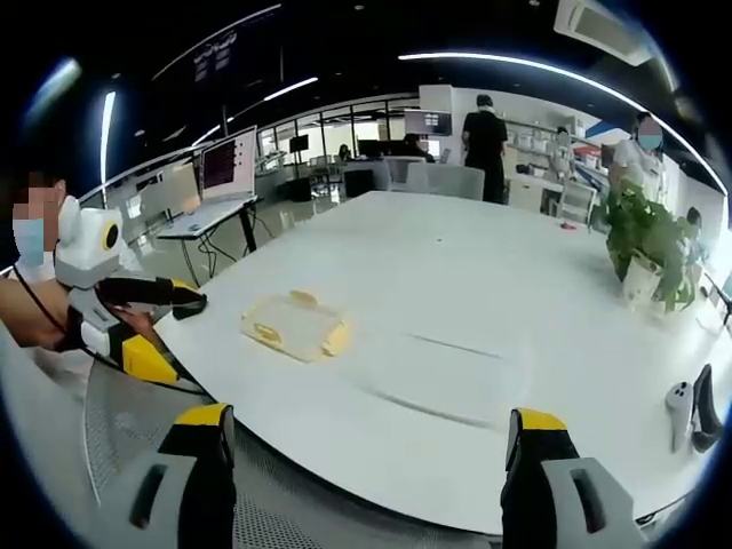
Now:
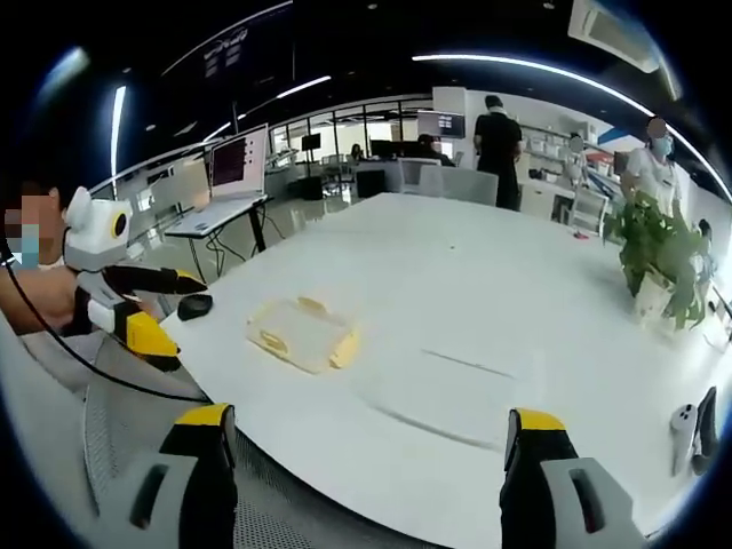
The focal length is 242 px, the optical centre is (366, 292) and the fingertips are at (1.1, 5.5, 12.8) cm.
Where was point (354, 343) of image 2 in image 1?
[345, 332]
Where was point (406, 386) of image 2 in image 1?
[398, 370]
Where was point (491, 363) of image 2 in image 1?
[480, 345]
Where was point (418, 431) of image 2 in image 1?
[414, 414]
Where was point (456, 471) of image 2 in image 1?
[455, 451]
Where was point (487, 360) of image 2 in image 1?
[477, 343]
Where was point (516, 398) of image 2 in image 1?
[508, 379]
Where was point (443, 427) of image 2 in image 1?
[438, 408]
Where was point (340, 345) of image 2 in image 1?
[332, 334]
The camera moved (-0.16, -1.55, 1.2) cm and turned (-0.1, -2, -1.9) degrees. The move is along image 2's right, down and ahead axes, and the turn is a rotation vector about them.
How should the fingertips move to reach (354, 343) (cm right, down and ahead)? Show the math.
In image 1: (345, 332)
Lens distortion: too large to triangulate
Estimated depth ≈ 34.7 cm
Right of the camera ≈ -1.8 cm
Down from the camera ≈ 7.5 cm
Offset = (right, down, depth) − fingertips = (-1.8, 7.5, 34.7) − (1.1, 5.5, 12.8) = (-2.9, 2.0, 21.9) cm
Between the fingers? no
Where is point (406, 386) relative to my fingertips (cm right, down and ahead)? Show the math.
In image 1: (398, 370)
Lens distortion: too large to triangulate
Estimated depth ≈ 28.1 cm
Right of the camera ≈ 4.9 cm
Down from the camera ≈ 11.6 cm
Offset = (right, down, depth) − fingertips = (4.9, 11.6, 28.1) − (1.1, 5.5, 12.8) = (3.8, 6.1, 15.3) cm
Between the fingers? no
